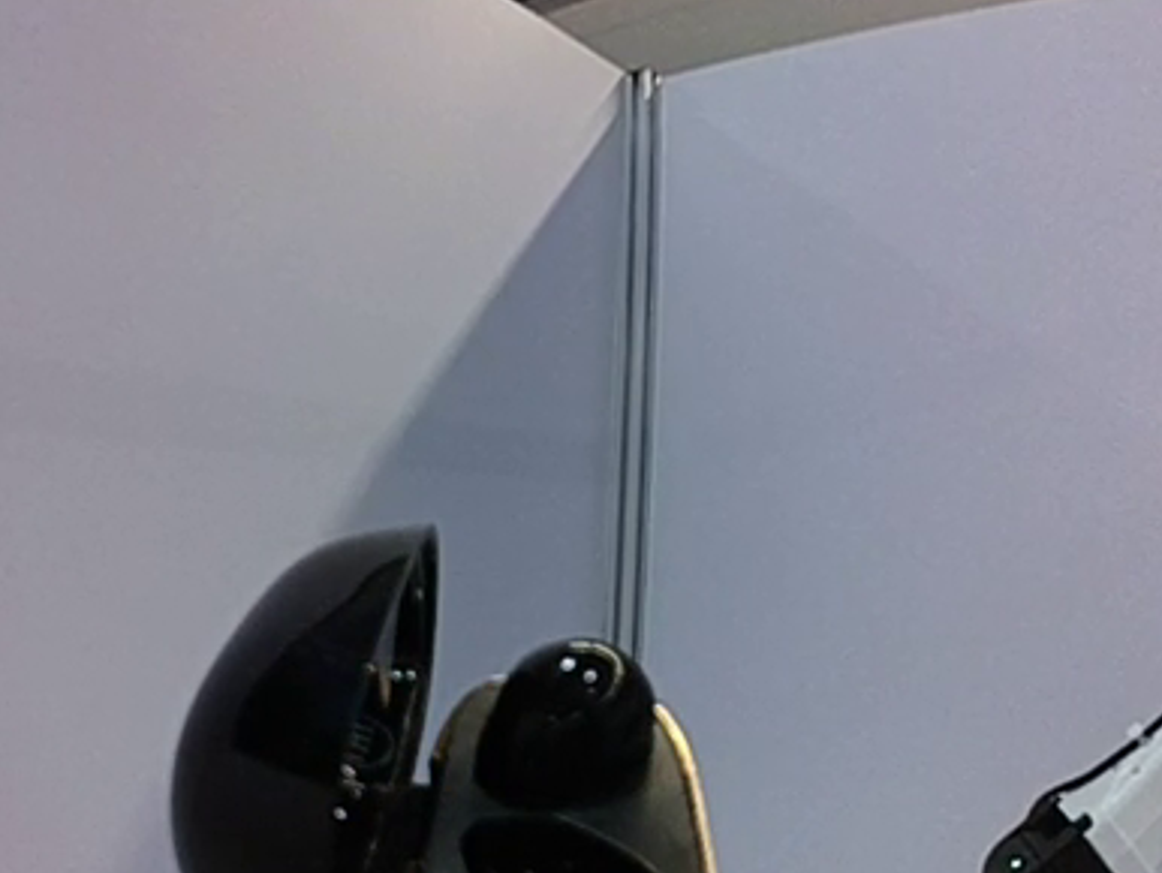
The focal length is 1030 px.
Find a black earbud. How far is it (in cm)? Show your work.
Pixel: (570, 717)
Edge pixels: (486, 725), (654, 725)
Size in the image = 654 − 486 = 168 px
Real size ≈ 1.5 cm
Distance from the camera = focal length × real size ÷ size in the image = 1030 × 1.5 ÷ 168 = 9.2 cm
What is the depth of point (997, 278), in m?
0.837
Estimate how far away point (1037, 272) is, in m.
0.815
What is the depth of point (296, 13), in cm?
73.3
